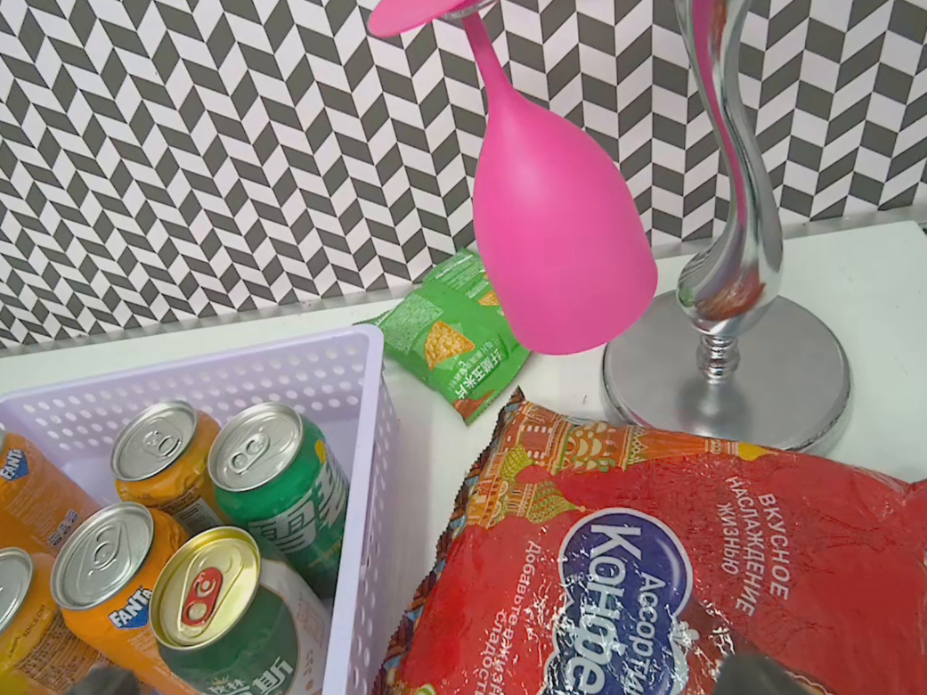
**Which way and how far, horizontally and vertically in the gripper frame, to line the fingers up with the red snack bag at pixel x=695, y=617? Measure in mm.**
133 millimeters right and 134 millimeters down

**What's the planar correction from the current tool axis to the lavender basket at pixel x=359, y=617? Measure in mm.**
18 millimeters left and 159 millimeters down

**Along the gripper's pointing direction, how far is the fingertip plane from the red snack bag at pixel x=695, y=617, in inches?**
5.0 inches

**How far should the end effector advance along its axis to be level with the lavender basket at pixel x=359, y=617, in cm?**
14.7 centimeters

